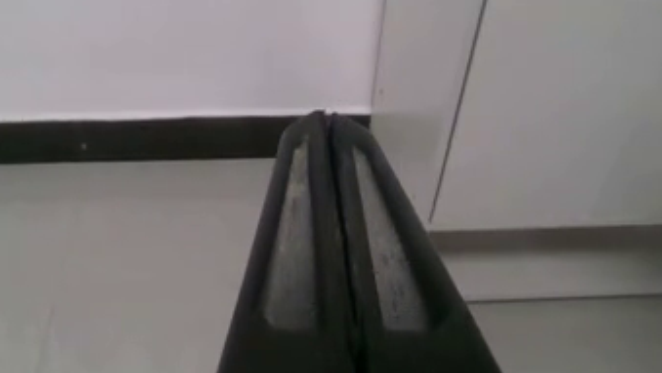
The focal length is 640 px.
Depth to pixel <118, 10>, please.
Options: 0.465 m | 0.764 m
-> 0.764 m
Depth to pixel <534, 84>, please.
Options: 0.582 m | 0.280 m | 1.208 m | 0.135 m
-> 0.582 m
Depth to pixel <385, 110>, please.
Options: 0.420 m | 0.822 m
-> 0.822 m
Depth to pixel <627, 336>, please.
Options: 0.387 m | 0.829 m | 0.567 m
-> 0.829 m
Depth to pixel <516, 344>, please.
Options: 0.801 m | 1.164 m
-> 0.801 m
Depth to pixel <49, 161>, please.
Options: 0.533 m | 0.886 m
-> 0.886 m
